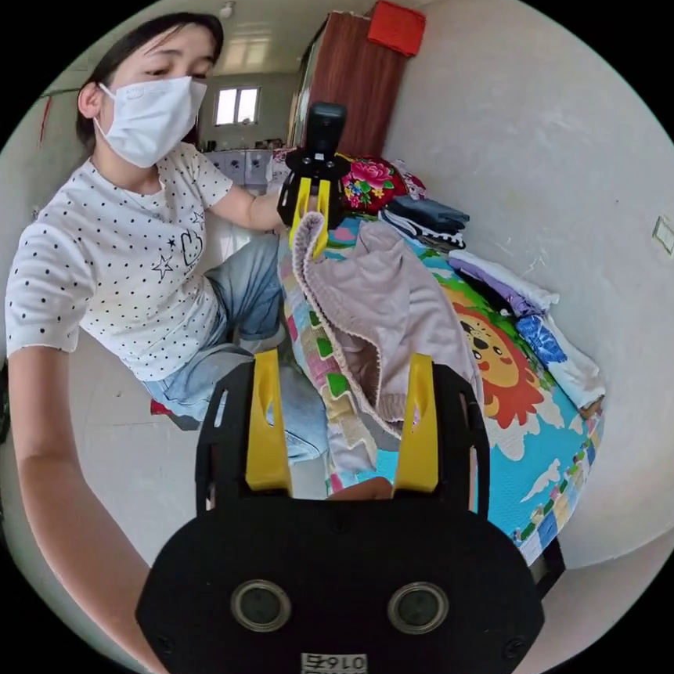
How far does the camera sit from the point at (165, 379), in inches? Roughly is fine.

18

Depth-wise, how much farther is the point at (185, 202) than the point at (459, 521), in inches? Roughly is fine.

13

Checking: how far is the point at (524, 250) from my camera right now, in inches? Roughly is fine.

30

Hey, which is nearer the camera, the point at (385, 162) or the point at (308, 528)?

point at (308, 528)

Estimate the distance that separates the point at (165, 379) and the point at (459, 521). (in inches) Roughly is fine.

25

